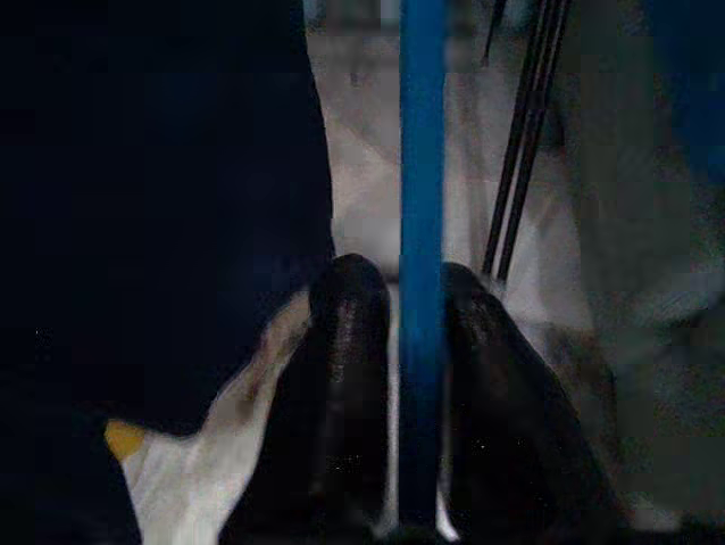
**Question:** From this vantage point, how far off is point (421, 143)? Round it. Say it as you would aloud.
**Answer:** Seven centimetres

**Question:** Looking at this photo, what's the depth of point (356, 147)? Round it. Say it as you would aloud.
**Answer:** One hundred one centimetres

**Question:** Say how far point (142, 457) is from point (618, 270). Round it. Say it as you would aloud.
**Answer:** Seventy-four centimetres

